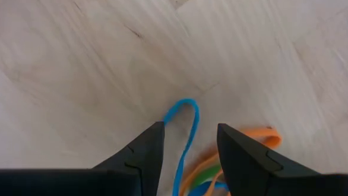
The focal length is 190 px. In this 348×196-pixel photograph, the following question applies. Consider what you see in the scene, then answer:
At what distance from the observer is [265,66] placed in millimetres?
110

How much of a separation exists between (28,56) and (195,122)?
97 millimetres

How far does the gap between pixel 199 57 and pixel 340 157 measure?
120 mm

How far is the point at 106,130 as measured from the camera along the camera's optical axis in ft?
0.369

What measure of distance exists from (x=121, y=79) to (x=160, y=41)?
0.029 metres

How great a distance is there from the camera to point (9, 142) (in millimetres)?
110

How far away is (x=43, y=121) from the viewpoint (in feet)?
0.355

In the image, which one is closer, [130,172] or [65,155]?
[130,172]

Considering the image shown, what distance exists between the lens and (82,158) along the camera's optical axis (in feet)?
0.381

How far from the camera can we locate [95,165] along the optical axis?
118 mm

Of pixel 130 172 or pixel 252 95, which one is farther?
pixel 252 95

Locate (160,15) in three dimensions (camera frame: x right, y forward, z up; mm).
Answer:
(-7, 99, 43)

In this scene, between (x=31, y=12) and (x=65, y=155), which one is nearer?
(x=31, y=12)

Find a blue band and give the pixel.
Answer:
(185, 115)

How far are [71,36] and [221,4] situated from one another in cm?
7.9

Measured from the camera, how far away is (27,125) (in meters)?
0.108

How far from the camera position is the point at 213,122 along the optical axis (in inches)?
4.57

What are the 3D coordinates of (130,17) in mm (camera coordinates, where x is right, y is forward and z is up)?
(-22, 98, 41)
